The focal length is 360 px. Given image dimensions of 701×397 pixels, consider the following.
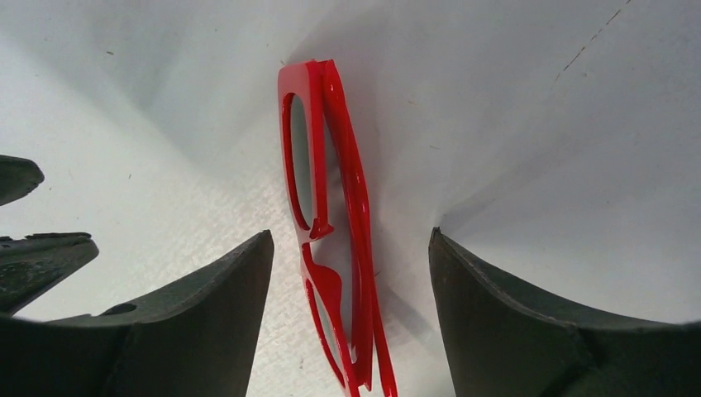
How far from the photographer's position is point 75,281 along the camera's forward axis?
207 millimetres

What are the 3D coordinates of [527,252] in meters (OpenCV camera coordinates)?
(0.072, 0.022, 0.147)

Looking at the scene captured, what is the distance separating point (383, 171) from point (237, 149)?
0.065 metres

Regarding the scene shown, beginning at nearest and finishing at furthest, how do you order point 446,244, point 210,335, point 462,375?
point 210,335 < point 462,375 < point 446,244

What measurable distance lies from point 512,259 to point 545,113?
2.37 inches

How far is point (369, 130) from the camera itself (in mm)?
143

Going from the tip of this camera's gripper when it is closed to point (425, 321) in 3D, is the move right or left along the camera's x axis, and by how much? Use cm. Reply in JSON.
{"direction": "right", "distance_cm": 3.6}

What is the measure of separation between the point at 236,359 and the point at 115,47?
0.140 metres

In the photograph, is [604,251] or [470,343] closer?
[470,343]

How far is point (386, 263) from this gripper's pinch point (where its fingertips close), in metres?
0.024

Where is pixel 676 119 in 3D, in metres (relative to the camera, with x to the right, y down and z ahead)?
(0.111, -0.027, 0.121)

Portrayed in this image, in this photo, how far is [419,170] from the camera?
0.474 feet

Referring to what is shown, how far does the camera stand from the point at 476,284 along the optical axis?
3.61 inches

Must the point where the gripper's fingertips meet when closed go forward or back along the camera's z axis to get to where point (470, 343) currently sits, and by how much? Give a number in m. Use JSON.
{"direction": "back", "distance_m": 0.053}

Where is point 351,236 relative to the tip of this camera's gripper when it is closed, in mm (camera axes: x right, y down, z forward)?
(1, -1, 4)

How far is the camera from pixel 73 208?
0.188 meters

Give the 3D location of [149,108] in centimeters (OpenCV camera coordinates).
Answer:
(-9.2, -4.0, 15.9)

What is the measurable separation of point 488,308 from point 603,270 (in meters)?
0.092

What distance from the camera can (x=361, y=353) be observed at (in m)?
0.165

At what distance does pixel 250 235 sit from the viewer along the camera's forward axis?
0.171 m

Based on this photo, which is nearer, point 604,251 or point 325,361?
point 604,251

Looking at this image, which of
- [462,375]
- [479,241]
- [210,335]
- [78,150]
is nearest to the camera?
[210,335]

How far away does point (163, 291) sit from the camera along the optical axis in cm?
8.5

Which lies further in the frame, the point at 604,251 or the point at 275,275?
the point at 275,275

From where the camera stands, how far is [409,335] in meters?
0.173

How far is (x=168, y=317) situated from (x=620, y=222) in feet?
0.507

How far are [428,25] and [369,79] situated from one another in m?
0.028
